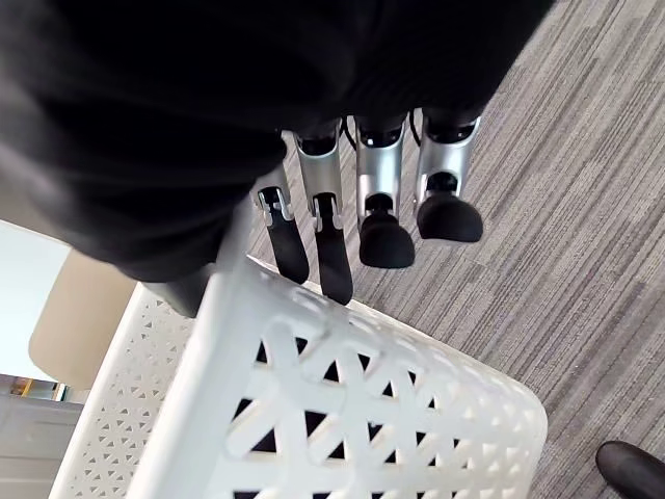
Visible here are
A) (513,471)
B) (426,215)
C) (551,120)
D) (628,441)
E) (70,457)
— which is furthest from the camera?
(551,120)

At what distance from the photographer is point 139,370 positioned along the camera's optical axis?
0.228 meters

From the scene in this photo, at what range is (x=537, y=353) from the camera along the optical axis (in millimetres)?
615

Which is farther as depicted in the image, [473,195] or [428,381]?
[473,195]

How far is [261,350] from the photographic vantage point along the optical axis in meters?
0.084

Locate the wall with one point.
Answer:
(344,415)

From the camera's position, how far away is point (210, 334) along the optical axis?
76 millimetres

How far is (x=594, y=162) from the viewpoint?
636 mm

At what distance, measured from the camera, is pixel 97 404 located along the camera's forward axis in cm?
21.7

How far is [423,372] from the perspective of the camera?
0.120 metres

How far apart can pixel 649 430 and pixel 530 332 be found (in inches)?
8.56

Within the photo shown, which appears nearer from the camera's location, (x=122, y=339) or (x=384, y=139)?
(x=384, y=139)

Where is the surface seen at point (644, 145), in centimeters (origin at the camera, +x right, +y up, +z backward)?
(60.2, 22.2, -59.5)

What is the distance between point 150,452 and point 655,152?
2.824 ft

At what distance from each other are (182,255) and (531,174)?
32.12 inches

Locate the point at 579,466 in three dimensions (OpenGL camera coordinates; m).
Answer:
(0.444, -0.339, -0.550)

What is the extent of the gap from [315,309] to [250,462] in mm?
42

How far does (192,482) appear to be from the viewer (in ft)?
0.243
